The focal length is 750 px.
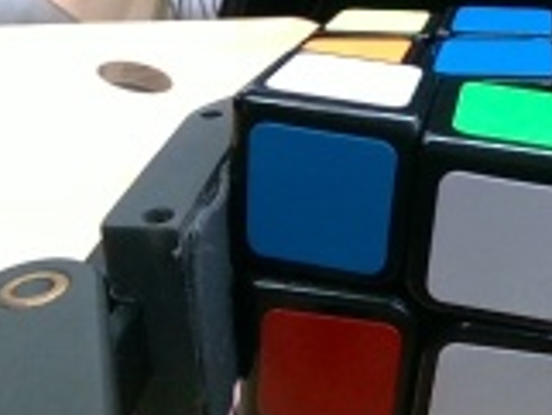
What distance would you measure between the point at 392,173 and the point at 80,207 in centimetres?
31.3

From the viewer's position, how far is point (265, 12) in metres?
1.612

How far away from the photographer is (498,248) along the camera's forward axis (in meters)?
0.077

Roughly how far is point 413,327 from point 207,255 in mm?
24

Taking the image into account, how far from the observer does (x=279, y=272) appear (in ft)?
0.287

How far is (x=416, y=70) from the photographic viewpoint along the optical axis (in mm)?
88

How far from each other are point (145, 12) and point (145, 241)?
2003 mm

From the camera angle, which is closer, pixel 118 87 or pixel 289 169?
pixel 289 169

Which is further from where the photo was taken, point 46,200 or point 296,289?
point 46,200

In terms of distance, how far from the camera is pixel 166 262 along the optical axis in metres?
0.077

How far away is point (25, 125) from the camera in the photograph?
42.7 cm

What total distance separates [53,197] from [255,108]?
0.313m

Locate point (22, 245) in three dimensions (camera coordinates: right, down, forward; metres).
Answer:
(-0.105, 0.015, 0.343)

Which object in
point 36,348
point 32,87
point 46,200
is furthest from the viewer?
point 32,87

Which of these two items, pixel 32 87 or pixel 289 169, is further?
pixel 32 87

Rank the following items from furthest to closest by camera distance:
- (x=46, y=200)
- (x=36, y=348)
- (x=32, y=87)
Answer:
1. (x=32, y=87)
2. (x=46, y=200)
3. (x=36, y=348)

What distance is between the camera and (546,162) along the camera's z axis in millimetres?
73

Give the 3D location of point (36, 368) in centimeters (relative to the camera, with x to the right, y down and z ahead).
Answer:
(-1.9, 1.3, 6.8)

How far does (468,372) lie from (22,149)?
1.175 ft

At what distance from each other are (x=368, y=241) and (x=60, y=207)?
0.308 metres

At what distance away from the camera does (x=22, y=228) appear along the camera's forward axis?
0.352 m

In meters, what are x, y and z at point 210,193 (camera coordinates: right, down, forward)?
(-0.007, -0.002, 0.084)

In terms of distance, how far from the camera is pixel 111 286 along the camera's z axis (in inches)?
3.17
